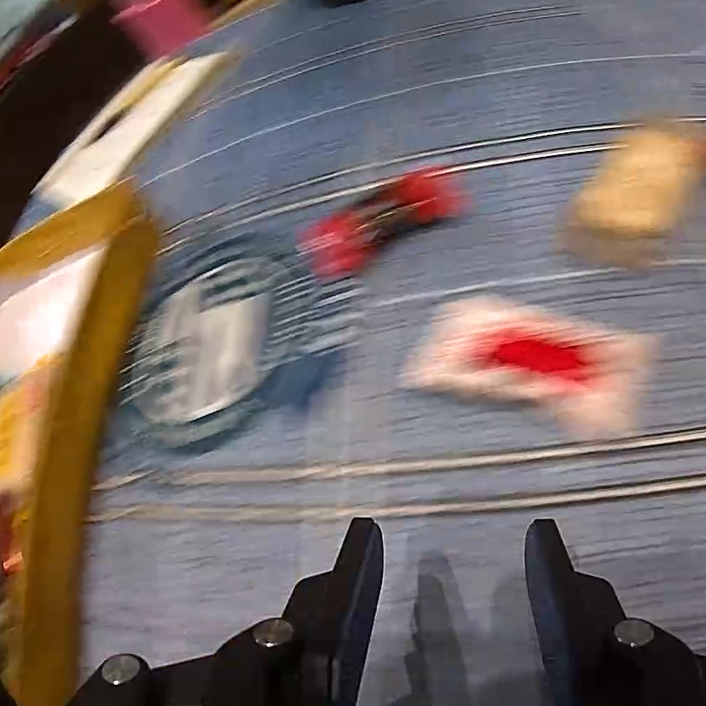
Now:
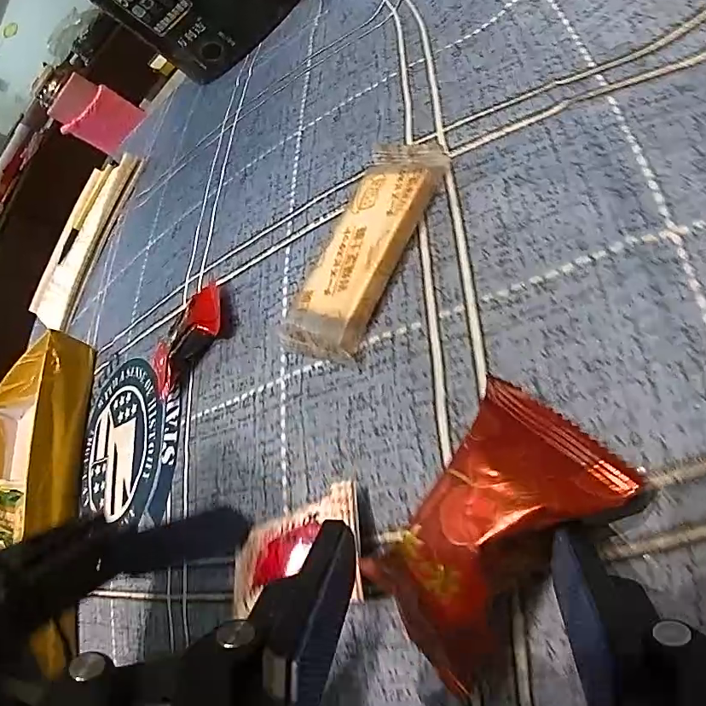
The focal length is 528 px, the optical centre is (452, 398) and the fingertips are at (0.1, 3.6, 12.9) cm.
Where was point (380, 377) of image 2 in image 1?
[682, 297]
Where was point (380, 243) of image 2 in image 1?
[678, 184]
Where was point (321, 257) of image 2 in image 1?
[594, 179]
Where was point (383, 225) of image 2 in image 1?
[676, 171]
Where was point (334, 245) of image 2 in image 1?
[622, 174]
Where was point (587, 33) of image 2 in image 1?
out of view
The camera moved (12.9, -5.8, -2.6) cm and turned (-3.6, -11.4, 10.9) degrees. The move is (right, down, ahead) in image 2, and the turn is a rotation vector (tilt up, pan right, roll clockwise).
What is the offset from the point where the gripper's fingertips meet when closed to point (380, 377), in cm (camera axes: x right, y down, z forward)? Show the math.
Same point in image 1: (682, 297)
Lens distortion: large, but it has little effect on this depth
With the camera's turn undone = (682, 297) rotated by (3.6, 11.4, -10.9) degrees = (795, 190)
Disparity in x = 795 - 380 = 415 px
Pixels from centre = 795 - 452 = 343 px
Depth = (focal length * move right - pixels from centre * move ahead) / disparity = (528 * 12.9 - 343 * (-2.6)) / 415 = (6811.2 - (-891.8)) / 415 = 7703 / 415 = 18.6 cm
Right of the camera = (x - centre x) * depth / focal length = (380 - 452) * 18.6 / 528 = -2.5 cm
Down from the camera = (y - centre y) * depth / focal length = (377 - 398) * 18.6 / 528 = -0.7 cm
Offset = (right, down, depth) - fingertips = (-2.5, -0.7, 18.6) - (0.1, 3.6, 12.9) = (-2.6, -4.3, 5.7) cm
Would the fingertips close on that exact spot? no
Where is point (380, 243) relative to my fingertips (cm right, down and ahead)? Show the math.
Same point in image 1: (678, 184)
Lens distortion: too large to triangulate
Estimated depth ~ 18.3 cm
Right of the camera ~ -2.6 cm
Down from the camera ~ -5.6 cm
Offset = (right, down, depth) - fingertips = (-2.6, -5.6, 18.3) - (0.1, 3.6, 12.9) = (-2.7, -9.2, 5.4) cm
Would the fingertips close on that exact spot? no
